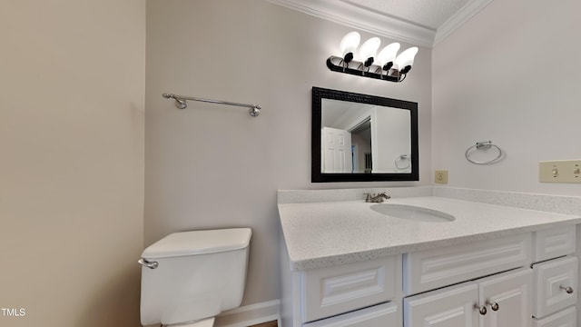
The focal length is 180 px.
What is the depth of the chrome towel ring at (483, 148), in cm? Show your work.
Opposite edges: (464, 156), (503, 150)
True span ≈ 24.4 cm
Apparent span = sqrt((503 - 464)^2 + (156 - 150)^2) = 39 px
Depth = focal length * true span / apparent span = 180 * 24.4 / 39 = 112.6 cm
